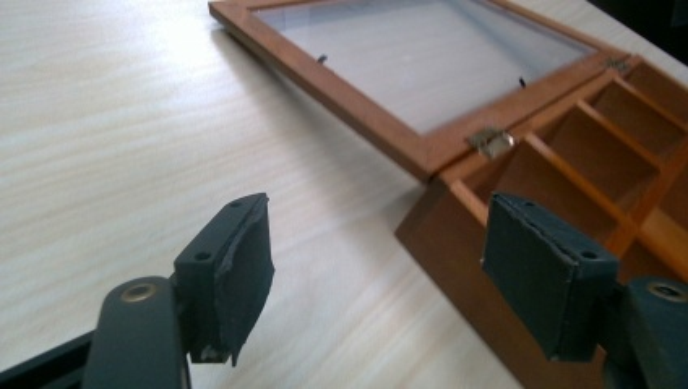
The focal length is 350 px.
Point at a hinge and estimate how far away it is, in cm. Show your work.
Pixel: (494, 141)
Edges: (482, 131), (502, 152)
Size in the image = √((502 - 482)² + (152 - 131)²) = 29 px
True size ≈ 1.4 cm
Depth = focal length · true size / size in the image = 350 · 1.4 / 29 = 16.9 cm
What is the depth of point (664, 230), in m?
0.234
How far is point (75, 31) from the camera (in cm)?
20.7
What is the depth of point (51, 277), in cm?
13.3
